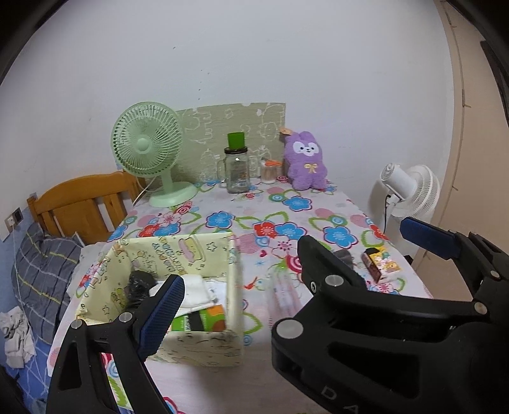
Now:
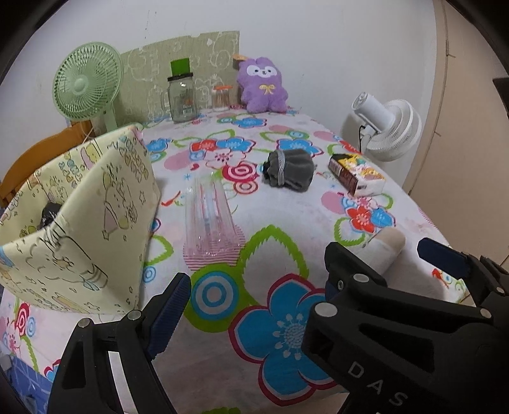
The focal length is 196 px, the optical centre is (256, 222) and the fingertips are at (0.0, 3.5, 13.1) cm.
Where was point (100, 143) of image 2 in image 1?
[200, 240]
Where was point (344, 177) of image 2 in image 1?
[372, 269]
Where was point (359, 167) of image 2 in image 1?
[383, 261]
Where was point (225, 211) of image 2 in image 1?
[295, 298]
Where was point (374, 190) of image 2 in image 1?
[392, 278]
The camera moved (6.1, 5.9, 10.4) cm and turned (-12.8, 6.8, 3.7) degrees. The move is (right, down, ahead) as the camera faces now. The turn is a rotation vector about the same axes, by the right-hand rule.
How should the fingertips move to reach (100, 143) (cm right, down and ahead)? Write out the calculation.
In image 1: (200, 240)
Lens distortion: too large to triangulate
Estimated depth ≈ 14.9 cm
Right of the camera ≈ -16.9 cm
Down from the camera ≈ -8.5 cm
Offset = (right, down, depth) - fingertips = (-16.9, -8.5, 14.9) - (0.0, 3.5, 13.1) = (-16.9, -12.0, 1.8) cm
Would the fingertips close on that exact spot? no
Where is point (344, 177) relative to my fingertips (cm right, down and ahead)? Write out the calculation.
In image 1: (372, 269)
Lens distortion: too large to triangulate
Estimated depth ≈ 22.8 cm
Right of the camera ≈ 11.2 cm
Down from the camera ≈ -5.8 cm
Offset = (right, down, depth) - fingertips = (11.2, -5.8, 22.8) - (0.0, 3.5, 13.1) = (11.2, -9.3, 9.7) cm
Would the fingertips close on that exact spot? no
